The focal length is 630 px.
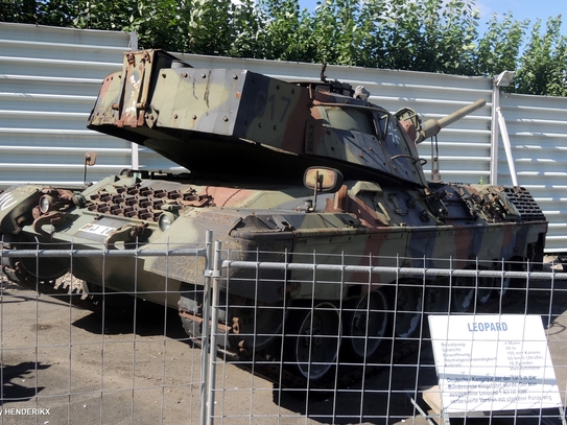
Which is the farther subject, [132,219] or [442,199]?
[442,199]

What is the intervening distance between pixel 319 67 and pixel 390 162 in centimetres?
540

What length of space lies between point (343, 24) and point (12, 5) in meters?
7.95

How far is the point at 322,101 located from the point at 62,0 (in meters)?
9.01

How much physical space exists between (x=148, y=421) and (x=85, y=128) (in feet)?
24.1

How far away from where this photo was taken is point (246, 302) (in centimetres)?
535

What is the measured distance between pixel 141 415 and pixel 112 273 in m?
1.73

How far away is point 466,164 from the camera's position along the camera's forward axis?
14082 millimetres

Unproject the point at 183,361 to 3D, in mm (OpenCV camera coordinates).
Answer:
(-1101, 1640, 6864)

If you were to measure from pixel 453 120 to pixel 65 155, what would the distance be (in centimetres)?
719

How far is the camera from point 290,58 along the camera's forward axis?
15.5 m

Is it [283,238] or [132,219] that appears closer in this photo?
[283,238]

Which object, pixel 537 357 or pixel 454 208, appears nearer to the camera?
pixel 537 357

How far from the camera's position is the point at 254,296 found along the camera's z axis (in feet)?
16.7

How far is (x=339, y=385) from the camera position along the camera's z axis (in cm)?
626

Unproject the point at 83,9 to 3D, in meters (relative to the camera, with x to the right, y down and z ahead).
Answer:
(-4.47, -4.51, 13.93)

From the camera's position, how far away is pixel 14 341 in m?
7.19

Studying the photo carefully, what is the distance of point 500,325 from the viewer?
4.69 metres

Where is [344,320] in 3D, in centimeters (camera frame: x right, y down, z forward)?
(64, 113, 657)

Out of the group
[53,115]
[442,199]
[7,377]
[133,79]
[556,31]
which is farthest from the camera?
[556,31]

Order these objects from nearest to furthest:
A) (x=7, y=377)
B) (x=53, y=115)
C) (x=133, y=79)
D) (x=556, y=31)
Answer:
1. (x=7, y=377)
2. (x=133, y=79)
3. (x=53, y=115)
4. (x=556, y=31)

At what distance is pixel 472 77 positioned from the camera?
46.3ft

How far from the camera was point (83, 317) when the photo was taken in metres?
8.38
